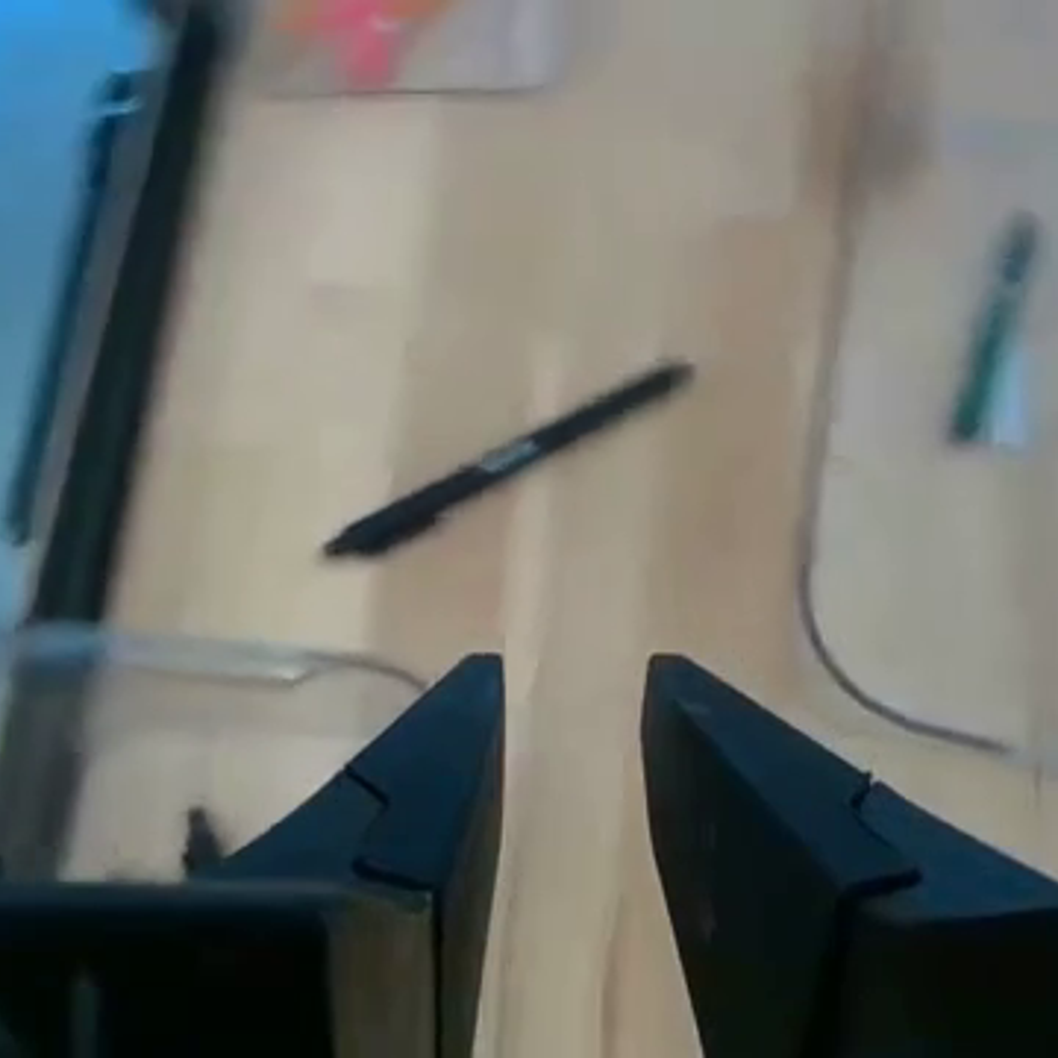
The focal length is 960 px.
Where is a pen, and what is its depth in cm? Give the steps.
Location: (512, 465)
Edge pixels: (332, 558), (693, 367)
Size in the image = √((693 − 332)² + (558 − 367)²) = 408 px
True size ≈ 14.8 cm
Distance = focal length × true size ÷ size in the image = 960 × 14.8 ÷ 408 = 34.8 cm
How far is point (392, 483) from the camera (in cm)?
35.3
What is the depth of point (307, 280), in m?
0.385
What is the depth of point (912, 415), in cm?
33.0
